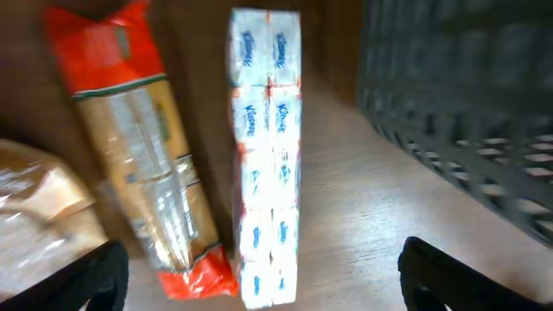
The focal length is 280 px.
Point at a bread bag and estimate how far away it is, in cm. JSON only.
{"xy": [34, 212], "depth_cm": 24.3}
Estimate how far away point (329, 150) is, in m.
0.328
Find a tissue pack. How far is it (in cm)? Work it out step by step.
Pixel: (264, 155)
Edges: (237, 158), (300, 158)
Span in the image = 300 - 237 = 63 px
Real span ~ 5.6 cm
Distance = focal length * real span / span in the image = 280 * 5.6 / 63 = 24.9 cm
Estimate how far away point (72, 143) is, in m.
0.267
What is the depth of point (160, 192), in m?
0.253
